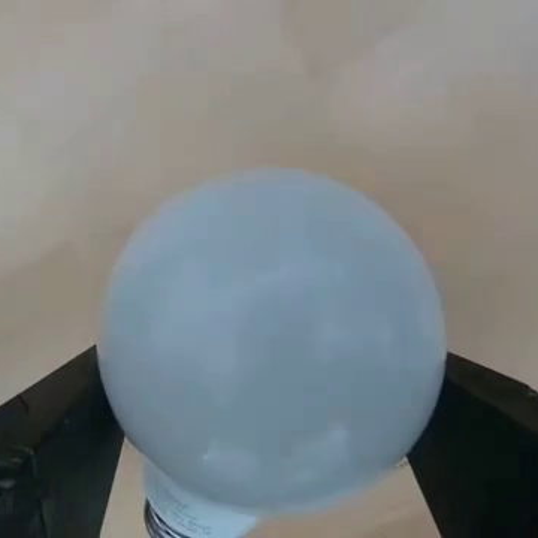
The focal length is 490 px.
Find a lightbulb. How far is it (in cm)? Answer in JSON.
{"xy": [268, 336], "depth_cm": 6.9}
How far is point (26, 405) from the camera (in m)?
0.069
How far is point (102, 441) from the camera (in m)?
0.083
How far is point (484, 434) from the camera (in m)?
0.070
